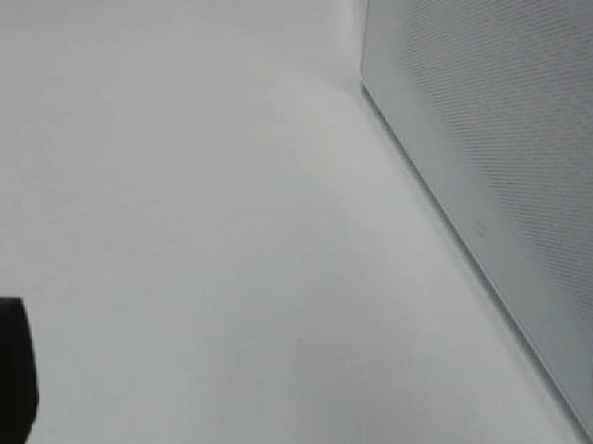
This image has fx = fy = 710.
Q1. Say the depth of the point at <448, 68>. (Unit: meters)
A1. 0.389 m

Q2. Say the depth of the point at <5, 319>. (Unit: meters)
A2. 0.112 m

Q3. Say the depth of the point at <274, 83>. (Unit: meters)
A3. 0.521 m

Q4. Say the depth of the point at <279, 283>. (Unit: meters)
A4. 0.409 m

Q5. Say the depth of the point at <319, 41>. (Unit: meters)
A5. 0.550 m

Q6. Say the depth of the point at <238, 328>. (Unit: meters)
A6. 0.391 m

